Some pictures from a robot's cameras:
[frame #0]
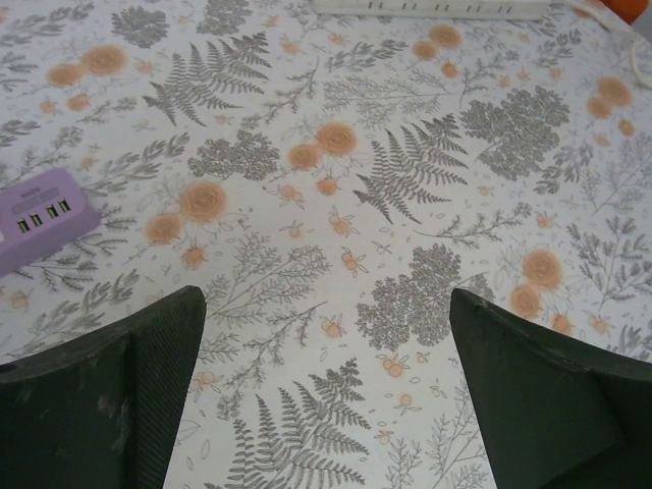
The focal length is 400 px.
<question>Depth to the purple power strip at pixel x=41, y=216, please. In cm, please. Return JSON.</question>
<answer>{"estimate_cm": 30.6}</answer>
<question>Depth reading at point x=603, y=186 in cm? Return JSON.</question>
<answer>{"estimate_cm": 42.8}</answer>
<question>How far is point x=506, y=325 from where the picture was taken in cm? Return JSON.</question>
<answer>{"estimate_cm": 10.2}</answer>
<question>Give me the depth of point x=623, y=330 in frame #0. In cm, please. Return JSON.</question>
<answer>{"estimate_cm": 36.7}</answer>
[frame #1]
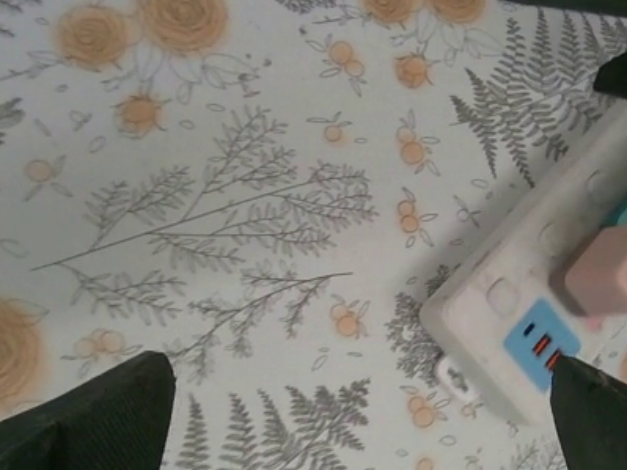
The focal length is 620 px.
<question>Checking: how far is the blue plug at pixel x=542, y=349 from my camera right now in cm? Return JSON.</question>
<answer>{"estimate_cm": 28.6}</answer>
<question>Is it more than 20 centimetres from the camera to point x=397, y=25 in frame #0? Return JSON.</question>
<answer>{"estimate": true}</answer>
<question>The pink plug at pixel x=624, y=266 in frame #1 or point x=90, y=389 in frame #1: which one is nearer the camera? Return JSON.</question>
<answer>{"estimate": "point x=90, y=389 in frame #1"}</answer>
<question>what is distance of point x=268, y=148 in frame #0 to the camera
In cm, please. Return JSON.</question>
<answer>{"estimate_cm": 39.2}</answer>
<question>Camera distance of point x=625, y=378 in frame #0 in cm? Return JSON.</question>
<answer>{"estimate_cm": 6.4}</answer>
